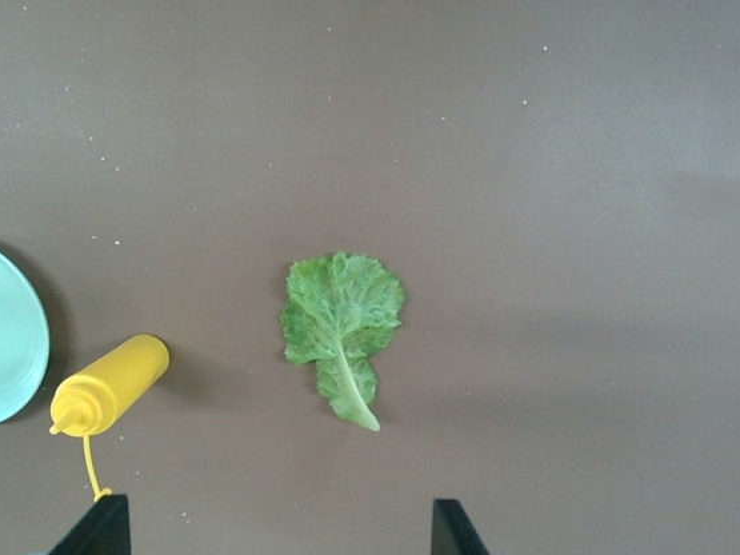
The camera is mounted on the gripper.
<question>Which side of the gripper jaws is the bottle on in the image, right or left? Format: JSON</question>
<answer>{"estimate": "left"}</answer>
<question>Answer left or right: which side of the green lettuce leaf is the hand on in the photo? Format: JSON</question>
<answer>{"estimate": "left"}</answer>
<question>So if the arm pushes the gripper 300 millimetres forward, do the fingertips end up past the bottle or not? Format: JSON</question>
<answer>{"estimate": true}</answer>
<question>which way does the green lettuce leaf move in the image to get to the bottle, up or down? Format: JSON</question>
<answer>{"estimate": "down"}</answer>
